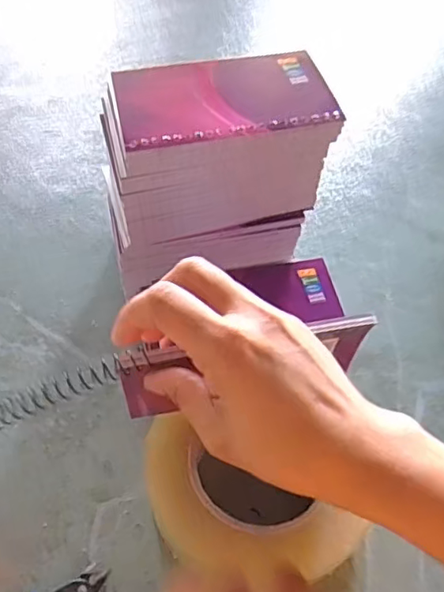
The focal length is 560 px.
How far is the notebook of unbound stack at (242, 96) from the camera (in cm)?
35.1
